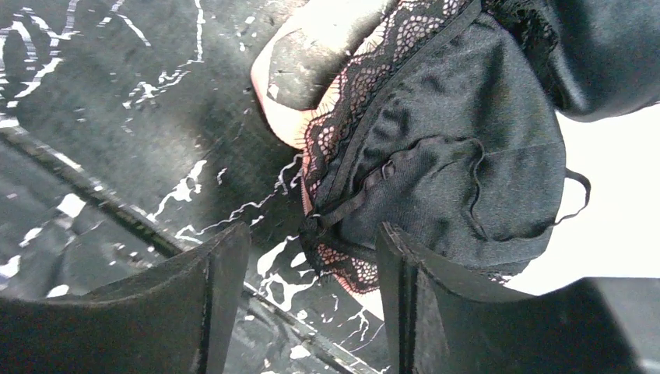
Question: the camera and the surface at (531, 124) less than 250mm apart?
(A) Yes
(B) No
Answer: (A) Yes

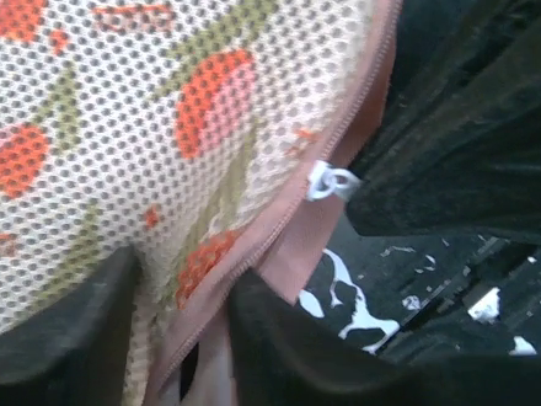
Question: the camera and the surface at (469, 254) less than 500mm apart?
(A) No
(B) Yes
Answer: (B) Yes

